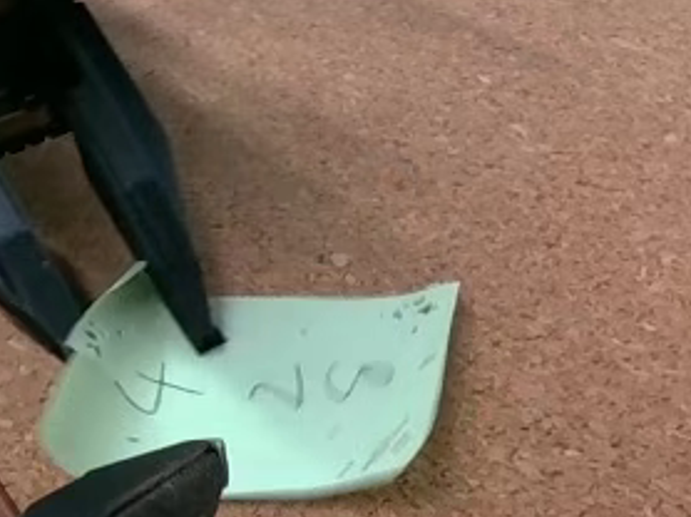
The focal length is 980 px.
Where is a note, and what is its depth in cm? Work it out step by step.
Location: (319, 391)
Opposite edges: (61, 375), (438, 396)
Size in the image = sqrt((438 - 61)**2 + (396 - 375)**2) = 378 px
Physical size ~ 7.0 cm
Depth = focal length * physical size / size in the image = 980 * 7.0 / 378 = 18.1 cm
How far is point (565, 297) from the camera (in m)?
0.192
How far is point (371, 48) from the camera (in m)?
0.264
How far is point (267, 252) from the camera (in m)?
0.206
